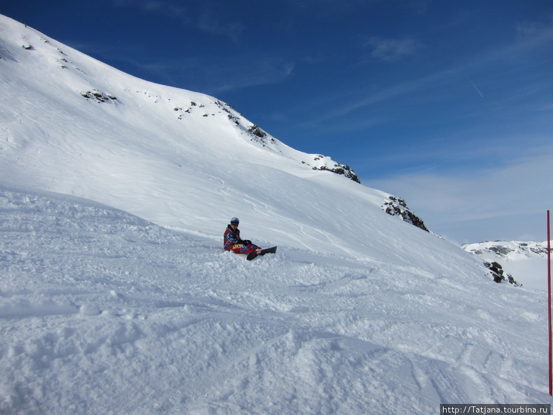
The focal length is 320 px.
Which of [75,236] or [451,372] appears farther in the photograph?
[75,236]

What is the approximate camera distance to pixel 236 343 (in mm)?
3779

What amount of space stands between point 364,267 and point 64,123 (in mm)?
27252

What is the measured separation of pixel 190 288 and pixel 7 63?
152ft

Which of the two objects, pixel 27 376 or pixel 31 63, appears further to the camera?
pixel 31 63

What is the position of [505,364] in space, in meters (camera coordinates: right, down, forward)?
(3.29, 2.25, 4.55)

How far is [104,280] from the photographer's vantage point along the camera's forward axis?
4.73 m

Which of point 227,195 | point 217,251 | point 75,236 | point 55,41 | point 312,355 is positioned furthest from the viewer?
point 55,41

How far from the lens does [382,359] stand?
13.5ft

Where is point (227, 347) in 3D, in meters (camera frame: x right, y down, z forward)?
(-0.57, 1.61, 3.65)

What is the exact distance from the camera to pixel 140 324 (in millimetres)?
3566

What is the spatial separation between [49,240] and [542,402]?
25.3ft

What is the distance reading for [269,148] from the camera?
166ft

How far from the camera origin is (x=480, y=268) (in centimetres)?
2248

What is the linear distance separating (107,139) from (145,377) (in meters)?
26.6

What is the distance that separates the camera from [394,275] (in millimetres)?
8930

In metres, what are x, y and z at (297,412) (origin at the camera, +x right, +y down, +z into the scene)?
(0.19, 1.87, 2.89)

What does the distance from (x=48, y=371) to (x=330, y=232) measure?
14.5m

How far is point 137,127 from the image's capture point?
38125mm

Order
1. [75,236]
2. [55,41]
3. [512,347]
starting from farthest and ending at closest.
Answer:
[55,41] → [75,236] → [512,347]

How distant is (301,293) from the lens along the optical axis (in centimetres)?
627

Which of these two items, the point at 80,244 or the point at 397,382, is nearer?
the point at 397,382

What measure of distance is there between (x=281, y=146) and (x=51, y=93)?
3710 centimetres
